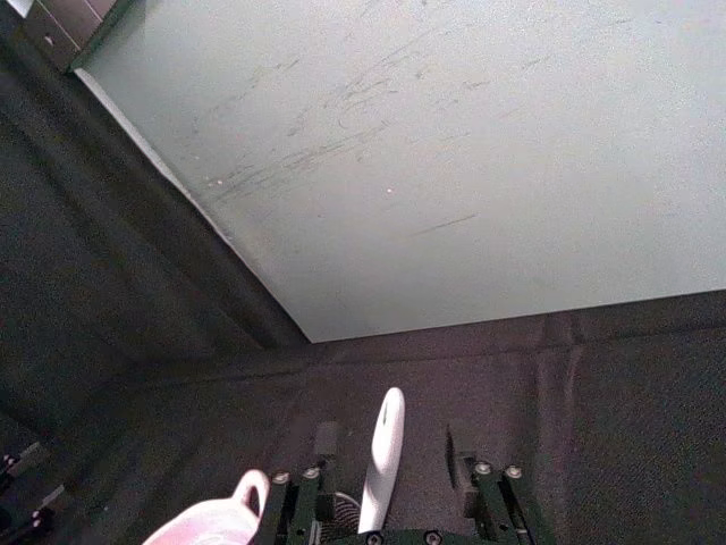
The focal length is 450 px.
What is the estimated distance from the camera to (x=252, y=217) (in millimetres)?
908

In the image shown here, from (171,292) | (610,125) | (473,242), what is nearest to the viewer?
(610,125)

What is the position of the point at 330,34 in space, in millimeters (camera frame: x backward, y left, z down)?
(-608, 43, -327)

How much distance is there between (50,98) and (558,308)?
968mm

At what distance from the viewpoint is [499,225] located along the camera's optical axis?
0.708 metres

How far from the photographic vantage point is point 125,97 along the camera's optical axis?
82.0 centimetres

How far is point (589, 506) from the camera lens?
25.5 centimetres

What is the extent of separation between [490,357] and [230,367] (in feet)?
1.296

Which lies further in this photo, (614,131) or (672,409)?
(614,131)

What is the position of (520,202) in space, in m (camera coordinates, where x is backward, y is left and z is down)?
(-0.669, -0.237, -0.106)

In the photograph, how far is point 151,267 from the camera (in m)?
0.920

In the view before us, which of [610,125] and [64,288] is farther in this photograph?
[64,288]

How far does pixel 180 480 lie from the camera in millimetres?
490

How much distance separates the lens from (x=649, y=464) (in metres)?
0.254

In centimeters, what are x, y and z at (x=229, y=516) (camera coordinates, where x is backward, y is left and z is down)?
(-32.4, 9.7, 17.7)

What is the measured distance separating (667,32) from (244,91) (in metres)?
0.572

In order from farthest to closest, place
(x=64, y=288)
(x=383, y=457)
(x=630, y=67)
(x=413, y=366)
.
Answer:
(x=64, y=288) > (x=630, y=67) > (x=413, y=366) > (x=383, y=457)

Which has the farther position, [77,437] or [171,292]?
[171,292]

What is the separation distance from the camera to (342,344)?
52.3 cm

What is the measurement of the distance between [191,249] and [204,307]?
0.447 feet

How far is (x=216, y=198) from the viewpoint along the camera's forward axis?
2.992ft

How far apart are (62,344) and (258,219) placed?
440mm

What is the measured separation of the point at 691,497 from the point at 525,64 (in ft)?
1.601
